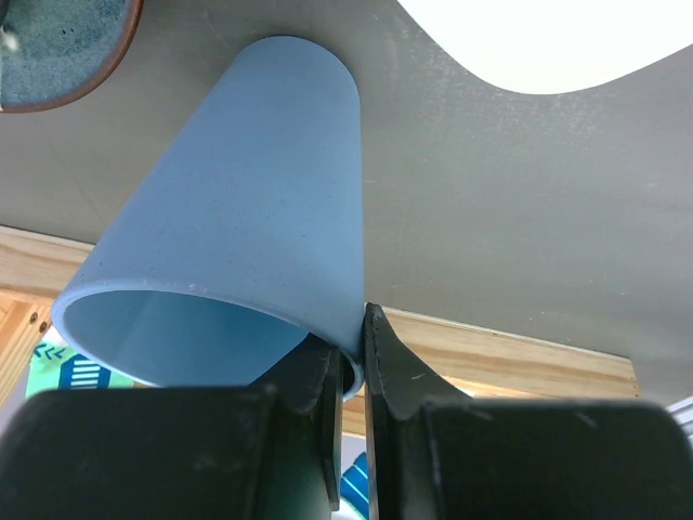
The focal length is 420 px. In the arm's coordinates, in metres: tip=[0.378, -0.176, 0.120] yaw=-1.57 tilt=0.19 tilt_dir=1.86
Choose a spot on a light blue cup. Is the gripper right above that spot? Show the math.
Light blue cup: at (230, 259)
Where the gripper would land: (392, 136)
Error right in the image ≈ -0.024 m
Error up in the image ≈ 0.054 m (measured parallel to the ground, though from here the point appears below the landing spot)
Image right, in the arm's axes = (cos(yaw), sin(yaw)) = (cos(-1.57), sin(-1.57)) = (0.001, -1.000)
Image up, in the arm's axes = (-sin(yaw), cos(yaw)) = (1.000, 0.001)
Move = error right · image right + error up · image up = -0.024 · (0.001, -1.000) + 0.054 · (1.000, 0.001) = (0.054, 0.024) m
Target = tip + move = (0.378, -0.176) + (0.054, 0.024) = (0.432, -0.152) m
Length of the move = √(0.054² + 0.024²) = 0.059 m
Lined up (within 0.02 m)? 0.059 ≥ 0.02, so no
